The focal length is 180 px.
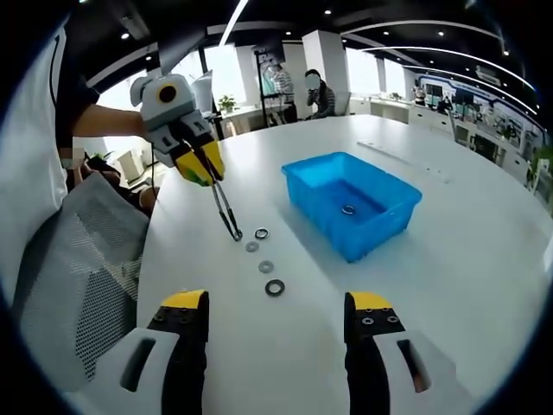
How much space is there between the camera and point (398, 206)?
15.2 cm

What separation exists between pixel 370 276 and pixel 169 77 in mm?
325

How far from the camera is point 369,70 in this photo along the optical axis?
3.47 m

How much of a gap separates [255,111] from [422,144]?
2036mm

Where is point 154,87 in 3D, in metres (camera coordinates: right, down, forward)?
(-0.149, -0.151, 0.142)

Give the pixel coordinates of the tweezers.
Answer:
(225, 206)

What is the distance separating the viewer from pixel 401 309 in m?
0.12

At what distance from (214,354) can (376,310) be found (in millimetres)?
135

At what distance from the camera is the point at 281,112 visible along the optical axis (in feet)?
7.21

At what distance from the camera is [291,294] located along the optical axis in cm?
16.0

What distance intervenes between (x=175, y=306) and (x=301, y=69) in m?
4.89

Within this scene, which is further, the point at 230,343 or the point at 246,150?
the point at 246,150

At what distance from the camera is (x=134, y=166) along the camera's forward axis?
113.10 inches

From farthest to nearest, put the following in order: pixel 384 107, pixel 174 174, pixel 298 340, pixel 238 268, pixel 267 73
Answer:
1. pixel 384 107
2. pixel 267 73
3. pixel 174 174
4. pixel 238 268
5. pixel 298 340

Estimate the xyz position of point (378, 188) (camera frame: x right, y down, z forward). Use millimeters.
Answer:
(148, -35, 236)

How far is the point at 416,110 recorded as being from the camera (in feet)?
5.33

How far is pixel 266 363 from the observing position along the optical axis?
108 mm

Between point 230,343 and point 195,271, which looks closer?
point 230,343
